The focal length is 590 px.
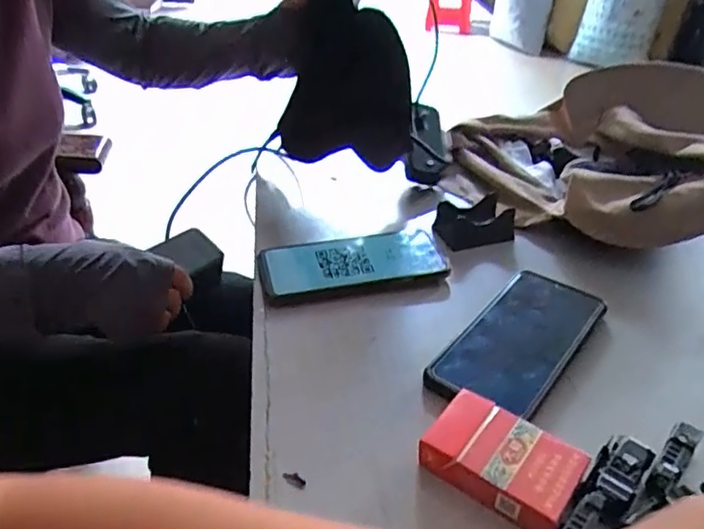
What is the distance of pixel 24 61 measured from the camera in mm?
653

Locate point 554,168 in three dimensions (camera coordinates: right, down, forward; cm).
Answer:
(23.4, -11.1, 68.0)

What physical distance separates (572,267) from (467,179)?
0.18 metres

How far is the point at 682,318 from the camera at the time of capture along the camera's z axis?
1.664 feet

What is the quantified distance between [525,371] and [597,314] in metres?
0.10

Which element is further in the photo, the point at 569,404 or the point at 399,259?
the point at 399,259

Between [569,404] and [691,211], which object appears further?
[691,211]

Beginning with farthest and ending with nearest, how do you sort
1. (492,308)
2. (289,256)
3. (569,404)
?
(289,256) > (492,308) > (569,404)

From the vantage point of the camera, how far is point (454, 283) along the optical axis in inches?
20.62

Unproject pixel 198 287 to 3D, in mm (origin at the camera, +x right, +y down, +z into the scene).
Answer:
(-157, 24, 604)

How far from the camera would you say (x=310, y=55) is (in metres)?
0.66

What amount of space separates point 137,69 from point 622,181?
594 millimetres

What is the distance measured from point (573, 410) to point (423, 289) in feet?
0.52

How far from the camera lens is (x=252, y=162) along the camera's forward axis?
0.70 metres

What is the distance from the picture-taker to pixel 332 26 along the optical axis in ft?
1.98

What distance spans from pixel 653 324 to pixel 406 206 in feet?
0.91

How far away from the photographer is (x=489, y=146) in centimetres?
71.0

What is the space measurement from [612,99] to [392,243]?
0.37 metres

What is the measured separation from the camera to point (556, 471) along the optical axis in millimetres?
346

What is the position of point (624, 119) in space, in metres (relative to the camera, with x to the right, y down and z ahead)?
(0.304, -0.161, 0.657)

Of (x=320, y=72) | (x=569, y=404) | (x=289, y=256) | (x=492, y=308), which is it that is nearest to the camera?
(x=569, y=404)

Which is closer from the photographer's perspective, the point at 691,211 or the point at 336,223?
the point at 691,211

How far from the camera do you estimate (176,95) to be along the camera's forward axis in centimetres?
227.4
